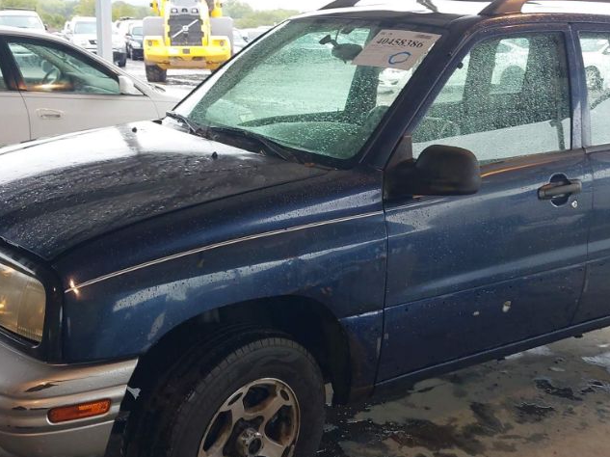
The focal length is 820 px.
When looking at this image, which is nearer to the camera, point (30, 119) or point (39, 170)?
point (39, 170)

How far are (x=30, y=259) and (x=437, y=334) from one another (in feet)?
4.70

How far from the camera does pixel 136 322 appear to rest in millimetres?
2270

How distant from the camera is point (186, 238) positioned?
2360mm

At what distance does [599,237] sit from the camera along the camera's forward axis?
3.31 metres

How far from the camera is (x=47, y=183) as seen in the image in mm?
2732

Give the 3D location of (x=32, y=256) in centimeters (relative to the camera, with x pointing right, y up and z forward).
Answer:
(-75, -8, 229)

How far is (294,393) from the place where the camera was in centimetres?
264

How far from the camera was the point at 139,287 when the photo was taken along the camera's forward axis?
2261 mm

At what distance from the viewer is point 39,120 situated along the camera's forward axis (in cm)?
641

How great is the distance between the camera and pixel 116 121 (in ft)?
21.7

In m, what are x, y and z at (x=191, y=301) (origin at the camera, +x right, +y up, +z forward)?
(-0.33, -0.21, 2.36)

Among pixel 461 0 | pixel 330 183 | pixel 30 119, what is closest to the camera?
pixel 330 183

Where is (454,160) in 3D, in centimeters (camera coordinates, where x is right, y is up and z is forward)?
(48, 22, 259)

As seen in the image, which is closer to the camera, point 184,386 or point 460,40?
point 184,386

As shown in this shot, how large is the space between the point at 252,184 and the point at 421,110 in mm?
658

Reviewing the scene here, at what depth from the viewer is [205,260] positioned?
2.36 m

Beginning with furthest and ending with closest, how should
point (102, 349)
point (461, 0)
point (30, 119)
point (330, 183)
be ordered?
1. point (30, 119)
2. point (461, 0)
3. point (330, 183)
4. point (102, 349)

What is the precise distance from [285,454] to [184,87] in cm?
1429

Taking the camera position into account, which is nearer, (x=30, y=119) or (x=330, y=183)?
(x=330, y=183)

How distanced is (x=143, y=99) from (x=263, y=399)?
458 centimetres

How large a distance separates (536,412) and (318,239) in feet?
5.41

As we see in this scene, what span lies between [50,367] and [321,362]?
3.20 ft
